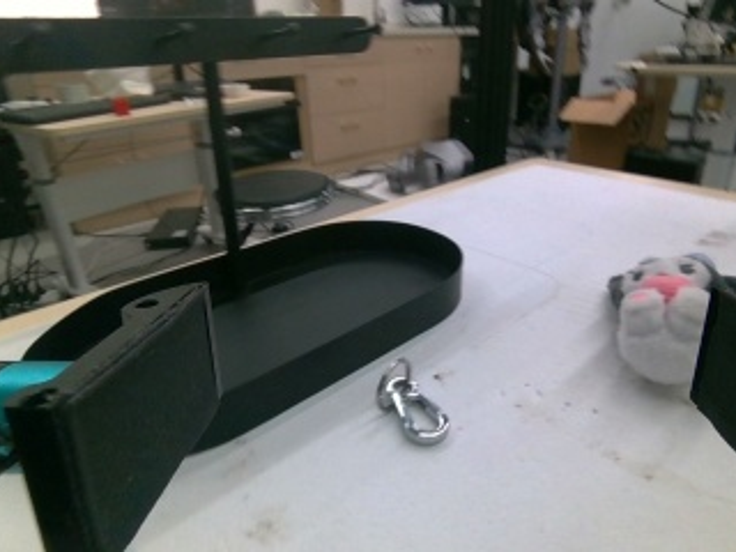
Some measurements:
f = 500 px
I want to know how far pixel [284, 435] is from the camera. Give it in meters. It's roughly 0.259 meters from the lens.
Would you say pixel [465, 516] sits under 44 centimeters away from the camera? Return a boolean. true
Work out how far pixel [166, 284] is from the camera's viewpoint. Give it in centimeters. Its depth is about 36.7 centimeters.
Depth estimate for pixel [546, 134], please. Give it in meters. 3.391 meters.
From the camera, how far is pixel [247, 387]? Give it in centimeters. About 25.2 centimeters.
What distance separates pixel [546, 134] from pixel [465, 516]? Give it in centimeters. Somewhere around 357.2 centimeters.
